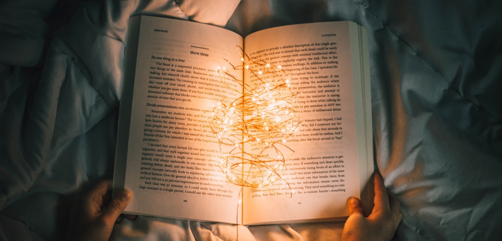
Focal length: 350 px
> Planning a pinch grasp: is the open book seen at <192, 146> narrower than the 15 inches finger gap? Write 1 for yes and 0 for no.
1
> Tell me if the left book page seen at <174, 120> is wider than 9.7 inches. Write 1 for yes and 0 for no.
0
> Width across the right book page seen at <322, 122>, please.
about 5.8 inches
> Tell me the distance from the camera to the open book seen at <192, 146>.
about 15.3 inches
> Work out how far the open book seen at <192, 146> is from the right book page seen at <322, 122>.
about 5.8 inches
